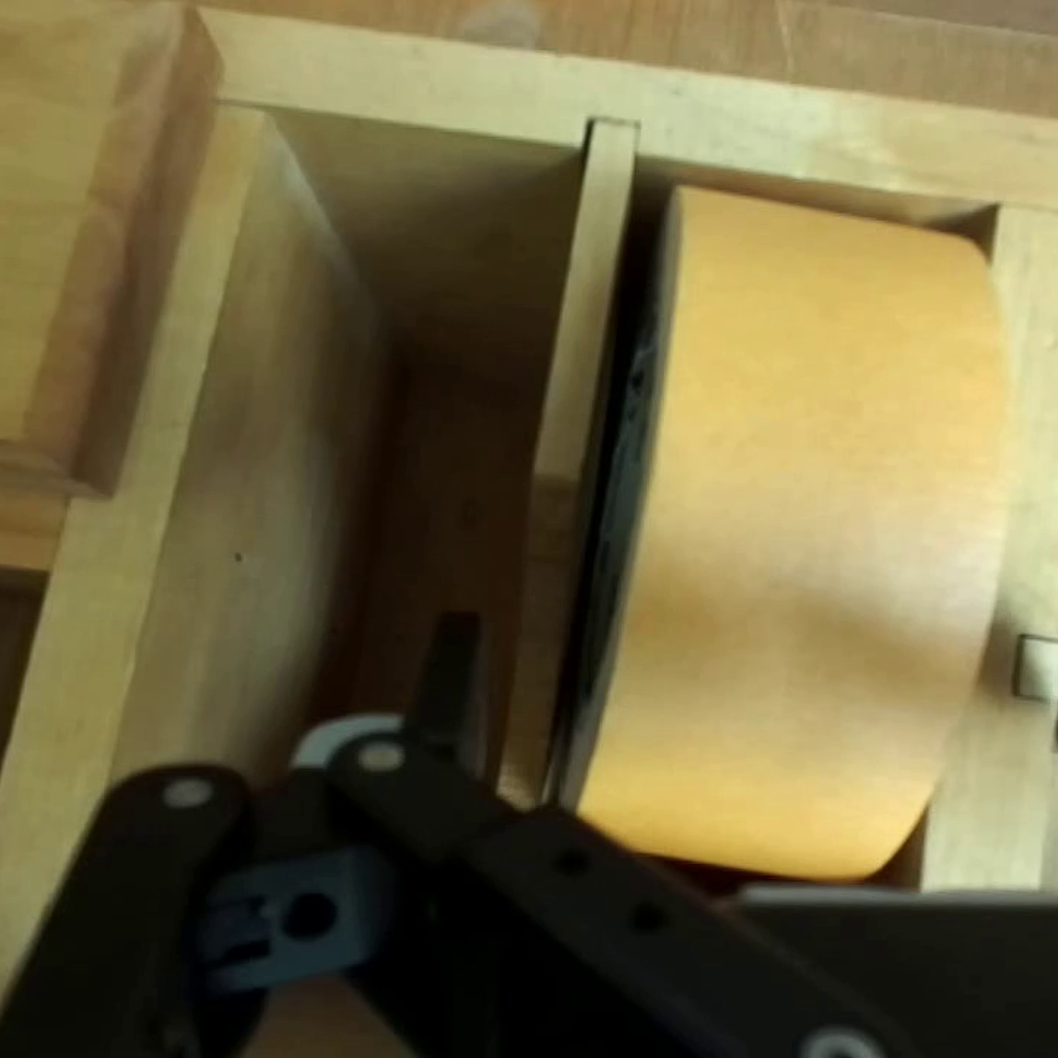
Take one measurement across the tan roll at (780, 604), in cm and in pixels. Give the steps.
Actual size ~ 10.9 cm
Edge pixels: (737, 871), (845, 215)
Apparent size = sqrt((845 - 737)**2 + (871 - 215)**2) = 665 px
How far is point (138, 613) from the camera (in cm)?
17.0
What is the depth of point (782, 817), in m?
0.163
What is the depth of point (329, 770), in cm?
11.3
